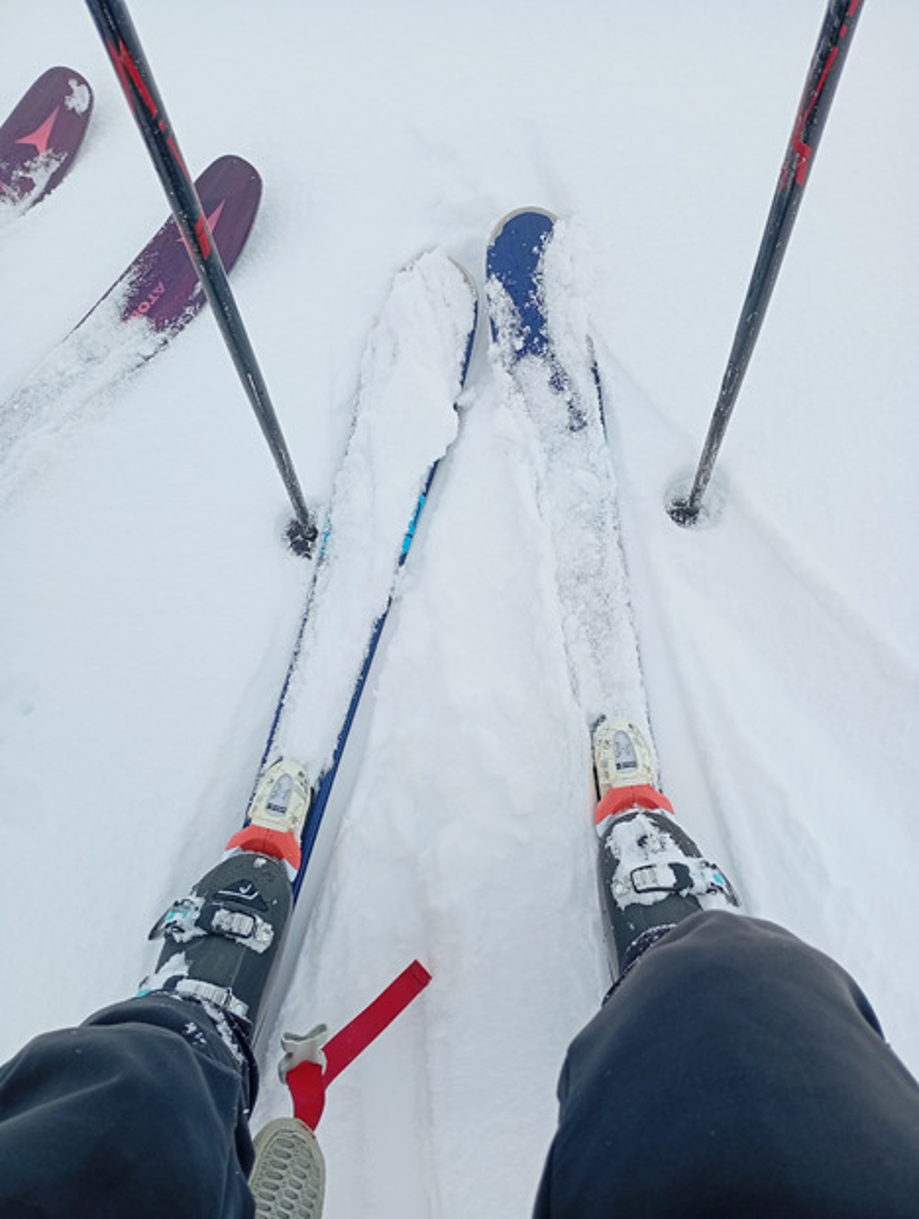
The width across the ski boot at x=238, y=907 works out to 103 mm.
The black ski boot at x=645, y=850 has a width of 98 mm.
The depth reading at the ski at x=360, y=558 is 1178 mm.
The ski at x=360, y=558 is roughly 99 mm across.
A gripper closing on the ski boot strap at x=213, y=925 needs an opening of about 34 mm.
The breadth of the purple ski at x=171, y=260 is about 118 mm.
